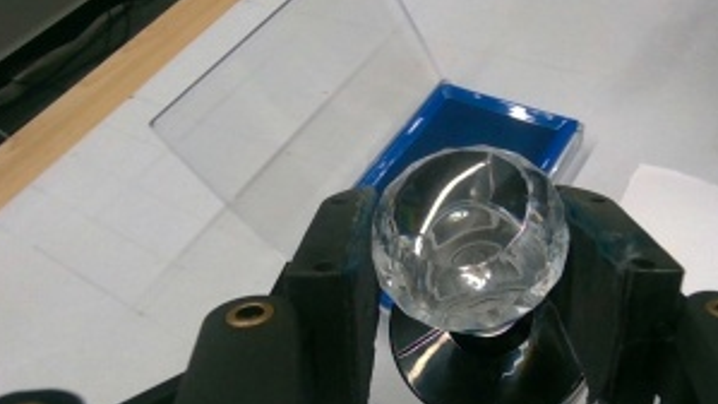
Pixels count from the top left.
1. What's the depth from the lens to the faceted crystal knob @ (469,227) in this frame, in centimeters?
9.5 cm
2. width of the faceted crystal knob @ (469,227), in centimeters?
3.5 cm
